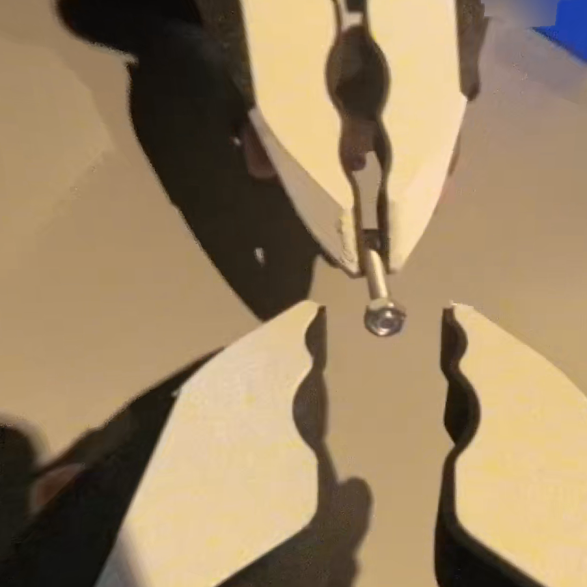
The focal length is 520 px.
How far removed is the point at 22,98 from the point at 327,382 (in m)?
0.159

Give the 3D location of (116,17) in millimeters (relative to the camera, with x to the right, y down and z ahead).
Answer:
(-76, -124, 273)

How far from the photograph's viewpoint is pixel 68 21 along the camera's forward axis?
0.259 meters

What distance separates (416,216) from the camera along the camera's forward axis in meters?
0.154

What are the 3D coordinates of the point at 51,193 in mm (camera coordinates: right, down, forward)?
(-84, -34, 213)

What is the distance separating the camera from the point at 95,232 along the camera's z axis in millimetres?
211

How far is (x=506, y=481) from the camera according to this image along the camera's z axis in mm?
69

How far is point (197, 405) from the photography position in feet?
0.303

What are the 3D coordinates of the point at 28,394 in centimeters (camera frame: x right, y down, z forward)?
(-7.8, 3.2, 17.5)

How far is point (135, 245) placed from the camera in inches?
8.46

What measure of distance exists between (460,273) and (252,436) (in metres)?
0.221

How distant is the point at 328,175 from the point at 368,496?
12.1 cm

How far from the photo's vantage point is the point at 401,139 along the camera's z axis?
6.04 inches

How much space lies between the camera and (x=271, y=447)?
3.20 inches

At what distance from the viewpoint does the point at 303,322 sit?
0.375 ft
